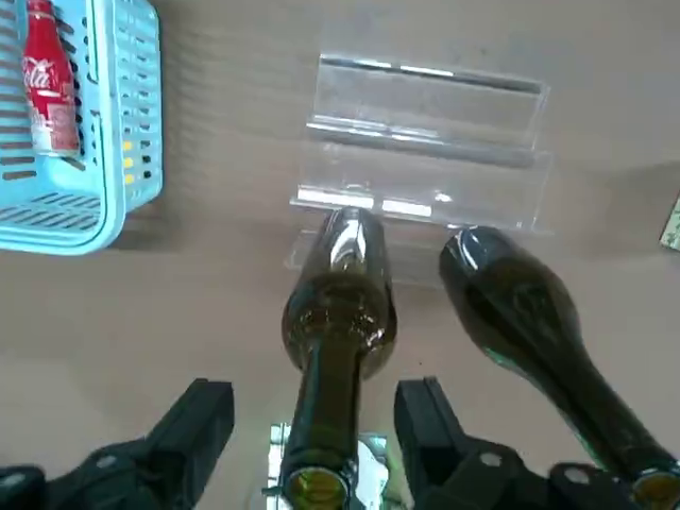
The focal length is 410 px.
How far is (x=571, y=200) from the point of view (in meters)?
0.571

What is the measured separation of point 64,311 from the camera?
25.79 inches

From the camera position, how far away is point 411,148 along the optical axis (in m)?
0.559

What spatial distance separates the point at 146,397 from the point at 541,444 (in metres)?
0.679

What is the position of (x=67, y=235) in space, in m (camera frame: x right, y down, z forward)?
(-0.300, -0.026, 0.443)

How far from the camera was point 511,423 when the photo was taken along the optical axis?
683mm

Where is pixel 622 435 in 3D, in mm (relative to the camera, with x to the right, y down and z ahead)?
(129, 81, 189)

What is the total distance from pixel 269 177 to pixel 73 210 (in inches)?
9.81

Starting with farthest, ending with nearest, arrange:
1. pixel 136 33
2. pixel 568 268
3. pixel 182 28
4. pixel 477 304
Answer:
pixel 568 268
pixel 182 28
pixel 136 33
pixel 477 304

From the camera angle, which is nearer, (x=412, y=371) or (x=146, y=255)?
(x=146, y=255)

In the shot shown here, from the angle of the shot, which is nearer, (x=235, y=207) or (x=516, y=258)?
(x=516, y=258)

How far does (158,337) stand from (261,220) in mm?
265

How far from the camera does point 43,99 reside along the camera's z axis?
51.1 centimetres

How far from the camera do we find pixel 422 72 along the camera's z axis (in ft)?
1.740

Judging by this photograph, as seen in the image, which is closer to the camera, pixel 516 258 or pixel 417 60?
pixel 516 258

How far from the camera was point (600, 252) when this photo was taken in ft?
1.940

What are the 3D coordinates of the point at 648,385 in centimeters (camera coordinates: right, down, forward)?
(48.9, 20.2, 65.2)

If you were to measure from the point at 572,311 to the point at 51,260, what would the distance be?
2.305 feet

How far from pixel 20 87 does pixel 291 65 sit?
1.151 feet

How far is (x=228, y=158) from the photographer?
1.879ft

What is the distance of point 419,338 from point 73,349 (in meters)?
0.567

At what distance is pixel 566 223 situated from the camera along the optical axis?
1.905ft

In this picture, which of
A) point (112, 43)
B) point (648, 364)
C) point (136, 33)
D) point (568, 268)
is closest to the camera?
point (112, 43)
